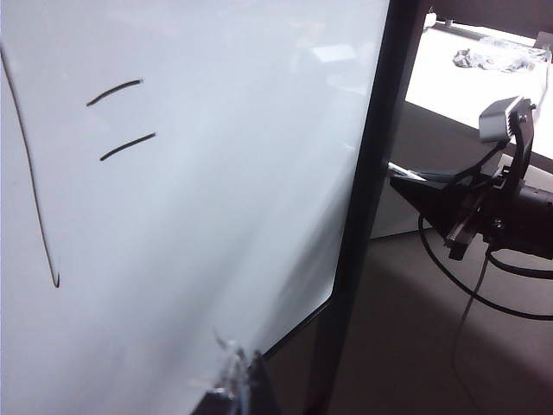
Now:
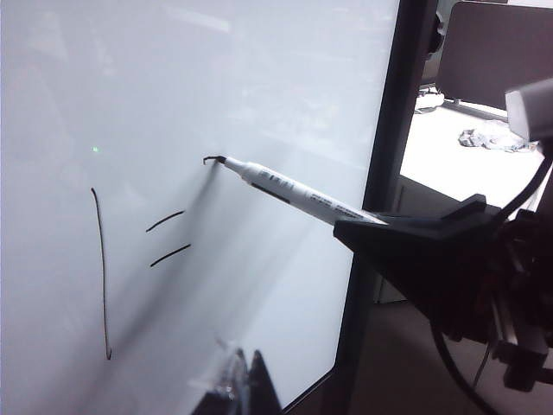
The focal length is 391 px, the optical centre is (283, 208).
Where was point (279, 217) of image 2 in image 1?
[271, 108]
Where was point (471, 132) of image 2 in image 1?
[466, 53]
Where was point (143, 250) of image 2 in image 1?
[85, 133]
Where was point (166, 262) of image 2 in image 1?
[122, 156]
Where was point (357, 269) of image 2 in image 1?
[358, 185]
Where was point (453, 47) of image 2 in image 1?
out of view
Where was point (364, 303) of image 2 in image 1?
[364, 225]
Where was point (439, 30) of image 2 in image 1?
out of view
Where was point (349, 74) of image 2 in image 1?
out of view
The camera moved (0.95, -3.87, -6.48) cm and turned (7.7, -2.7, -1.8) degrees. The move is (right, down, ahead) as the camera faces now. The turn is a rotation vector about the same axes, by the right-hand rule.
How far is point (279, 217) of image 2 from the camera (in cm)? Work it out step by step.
Same point in image 1: (271, 108)
Lens distortion: small
Without the rotation = (271, 108) rotated by (-7.7, 2.7, 1.8) degrees = (292, 162)
Parallax in y = 162 - 217 = -55 px
Pixels from centre = 162 - 208 = -46 px
Depth = (focal length · move down - pixels from centre · move ahead) / parallax = (391 · (-3.87) - (-46) · (-6.48)) / (-55) = (-1513.17 - 298.08) / (-55) = -1811.25 / (-55) = 32.9 cm
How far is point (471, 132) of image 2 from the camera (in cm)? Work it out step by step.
Same point in image 1: (466, 53)
Lens distortion: small
Without the rotation = (466, 53) rotated by (-7.7, 2.7, 1.8) degrees = (485, 114)
Parallax in y = 114 - 132 = -18 px
Pixels from centre = 114 - 208 = -94 px
Depth = (focal length · move down - pixels from centre · move ahead) / parallax = (391 · (-3.87) - (-94) · (-6.48)) / (-18) = (-1513.17 - 609.12) / (-18) = -2122.29 / (-18) = 117.9 cm
